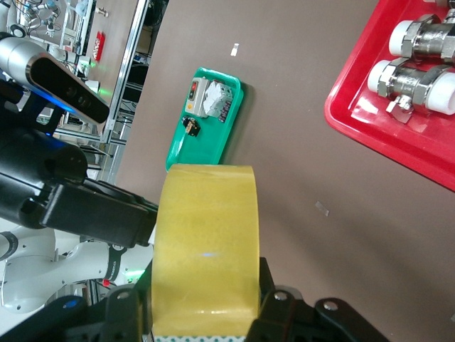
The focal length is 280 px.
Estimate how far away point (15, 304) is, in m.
0.64
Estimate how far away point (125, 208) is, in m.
0.22
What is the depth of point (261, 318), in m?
0.10
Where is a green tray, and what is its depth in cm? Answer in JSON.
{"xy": [204, 149], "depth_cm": 76.4}
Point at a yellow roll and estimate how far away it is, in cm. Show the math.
Pixel: (206, 258)
Opposite edges: (155, 250), (258, 250)
Size in pixels = 258 − 155 = 103 px
Physical size ≈ 4.5 cm
Depth = focal length × physical size / size in pixels = 280 × 4.5 / 103 = 12.2 cm
